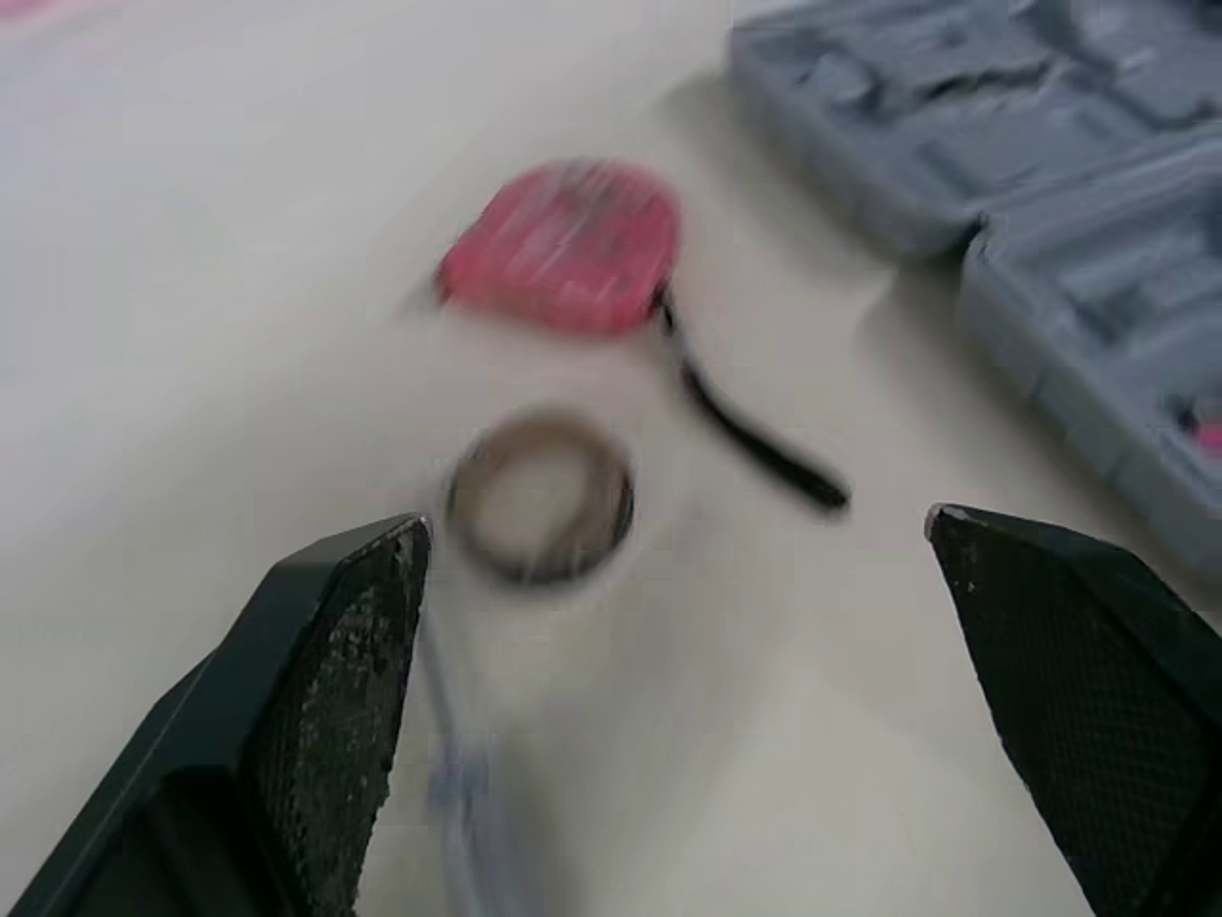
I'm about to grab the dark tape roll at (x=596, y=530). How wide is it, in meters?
I'd estimate 0.039 meters.

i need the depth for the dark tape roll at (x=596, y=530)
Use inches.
Maybe 6.2 inches.

